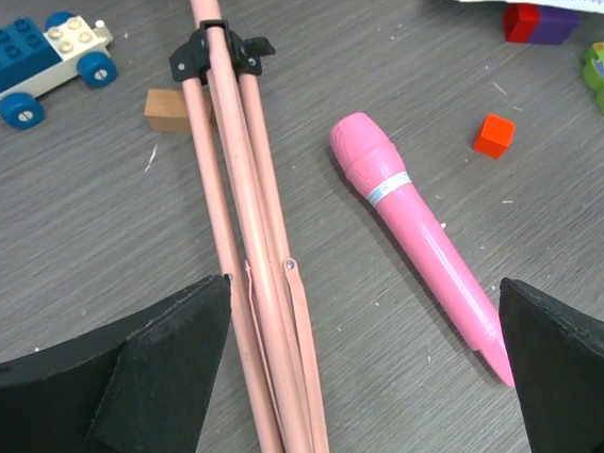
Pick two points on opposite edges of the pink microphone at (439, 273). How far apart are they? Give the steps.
Physical size ≈ 23.2 cm
Opposite edges: (344, 118), (508, 385)
Apparent size = sqrt((508 - 344)^2 + (385 - 118)^2) = 313 px
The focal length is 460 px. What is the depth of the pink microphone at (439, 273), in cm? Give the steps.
Depth = focal length * physical size / apparent size = 460 * 23.2 / 313 = 34.1 cm
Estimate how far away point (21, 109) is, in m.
0.345
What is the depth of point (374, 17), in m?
0.436
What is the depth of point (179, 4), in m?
0.415
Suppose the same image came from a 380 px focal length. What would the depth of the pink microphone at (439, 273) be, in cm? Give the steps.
Depth = focal length * physical size / apparent size = 380 * 23.2 / 313 = 28.2 cm
